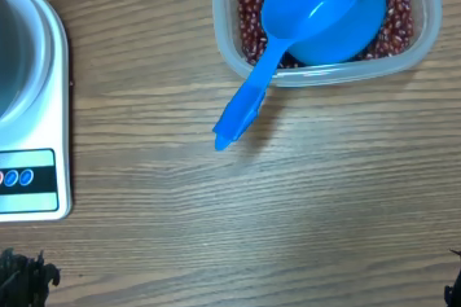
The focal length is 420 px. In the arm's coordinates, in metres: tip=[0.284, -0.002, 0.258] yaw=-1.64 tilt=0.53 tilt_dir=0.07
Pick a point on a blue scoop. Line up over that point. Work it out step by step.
Blue scoop: pixel (324, 8)
Going straight down, the gripper lands at: (280, 196)
Offset right in the image ≈ 0.037 m
Offset up in the image ≈ 0.154 m
Image right, in the arm's axes = (cos(yaw), sin(yaw)) = (cos(-1.64), sin(-1.64)) = (-0.069, -0.998)
Image up, in the arm's axes = (-sin(yaw), cos(yaw)) = (0.998, -0.069)
Move = offset right · image right + offset up · image up = 0.037 · (-0.069, -0.998) + 0.154 · (0.998, -0.069) = (0.151, -0.048) m
New position = tip + move = (0.284, -0.002) + (0.151, -0.048) = (0.435, -0.050) m
Distance to move = √(0.151² + (-0.048)²) = 0.158 m
Already lined up (within 0.02 m)? 0.158 ≥ 0.02, so no
